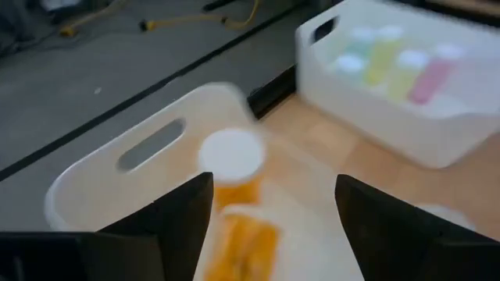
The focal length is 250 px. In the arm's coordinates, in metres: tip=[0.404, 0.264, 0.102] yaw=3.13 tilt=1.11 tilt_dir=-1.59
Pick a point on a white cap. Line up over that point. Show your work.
White cap: pixel (231, 153)
Spot straight below the gripper: (267, 251)
Offset right in the image ~ -0.025 m
Offset up in the image ~ 0.057 m
Image right, in the arm's axes = (cos(yaw), sin(yaw)) = (cos(3.13), sin(3.13)) = (-1.000, 0.012)
Image up, in the arm's axes = (-sin(yaw), cos(yaw)) = (-0.012, -1.000)
Move = offset right * image right + offset up * image up = -0.025 * (-1.000, 0.012) + 0.057 * (-0.012, -1.000) = (0.024, -0.057) m
New position = tip + move = (0.404, 0.264) + (0.024, -0.057) = (0.428, 0.207) m
Length of the move = sqrt(0.024**2 + (-0.057)**2) = 0.062 m
Already lined up (within 0.02 m)? 0.062 >= 0.02, so no
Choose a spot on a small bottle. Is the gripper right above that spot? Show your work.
Small bottle: pixel (412, 62)
Spot straight below the gripper: (267, 251)
Offset right in the image ~ 0.150 m
Offset up in the image ~ 0.170 m
Image right, in the arm's axes = (cos(yaw), sin(yaw)) = (cos(3.13), sin(3.13)) = (-1.000, 0.012)
Image up, in the arm's axes = (-sin(yaw), cos(yaw)) = (-0.012, -1.000)
Move = offset right * image right + offset up * image up = 0.150 * (-1.000, 0.012) + 0.170 * (-0.012, -1.000) = (-0.152, -0.168) m
New position = tip + move = (0.404, 0.264) + (-0.152, -0.168) = (0.252, 0.096) m
Length of the move = sqrt((-0.152)**2 + (-0.168)**2) = 0.227 m
Lined up (within 0.02 m)? 0.227 >= 0.02, so no
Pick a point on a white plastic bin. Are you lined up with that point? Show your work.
White plastic bin: pixel (433, 132)
Spot straight below the gripper: (267, 251)
Offset right in the image ~ 0.147 m
Offset up in the image ~ 0.095 m
Image right, in the arm's axes = (cos(yaw), sin(yaw)) = (cos(3.13), sin(3.13)) = (-1.000, 0.012)
Image up, in the arm's axes = (-sin(yaw), cos(yaw)) = (-0.012, -1.000)
Move = offset right * image right + offset up * image up = 0.147 * (-1.000, 0.012) + 0.095 * (-0.012, -1.000) = (-0.148, -0.093) m
New position = tip + move = (0.404, 0.264) + (-0.148, -0.093) = (0.256, 0.171) m
Length of the move = sqrt((-0.148)**2 + (-0.093)**2) = 0.175 m
Lined up (within 0.02 m)? 0.175 >= 0.02, so no
